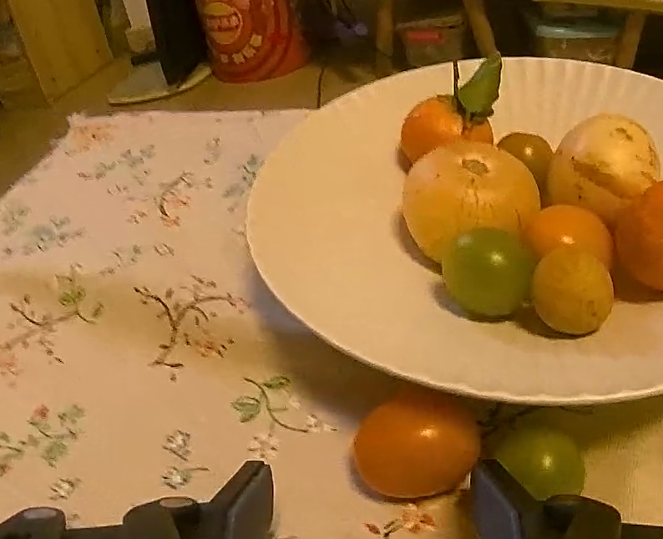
**Question:** How far off is the spot at pixel (55, 85) from whoever took this picture (meters)?
**Answer:** 1.611m

**Question:** How far away from the viewer does the orange fruit seen at (417, 444) sit (meters)?
**Answer:** 0.162m

**Question:** What's the camera's distance to the plate seen at (316, 264) (meters)?
**Answer:** 0.213m

**Question:** is the camera less than 0.08m away from the green fruit seen at (542, 461)
(Y/N)
**Answer:** N

**Question:** The spot at pixel (84, 472) — depth (meters)?
**Answer:** 0.201m

**Question:** Which of these two is further from the camera: the spot at pixel (239, 68), the spot at pixel (208, 307)?
**Answer:** The spot at pixel (239, 68)

**Question:** I'd like the distance from the camera to the spot at pixel (274, 346). Give it in meters.
**Answer:** 0.220m

